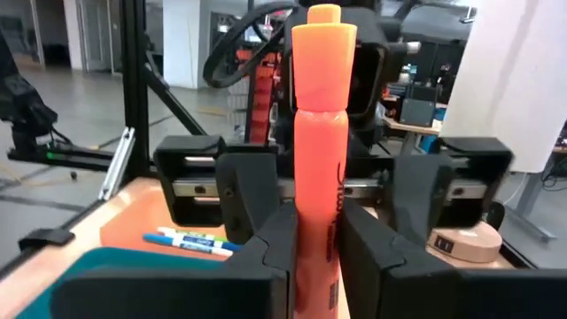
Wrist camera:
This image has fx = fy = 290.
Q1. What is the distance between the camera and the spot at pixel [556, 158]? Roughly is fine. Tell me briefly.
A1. It's roughly 222 cm from the lens.

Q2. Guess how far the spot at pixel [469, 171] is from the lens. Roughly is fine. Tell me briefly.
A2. Roughly 15 cm.

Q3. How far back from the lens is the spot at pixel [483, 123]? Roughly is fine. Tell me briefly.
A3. Close to 42 cm.

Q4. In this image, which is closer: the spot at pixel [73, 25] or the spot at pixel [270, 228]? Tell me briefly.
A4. The closer one is the spot at pixel [270, 228].

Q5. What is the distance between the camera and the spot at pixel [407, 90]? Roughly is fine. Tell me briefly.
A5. 227 cm, roughly.

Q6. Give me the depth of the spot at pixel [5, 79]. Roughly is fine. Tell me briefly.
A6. Approximately 55 cm.

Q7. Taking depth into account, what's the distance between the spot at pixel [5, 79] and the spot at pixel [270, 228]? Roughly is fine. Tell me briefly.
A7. I get 73 cm.

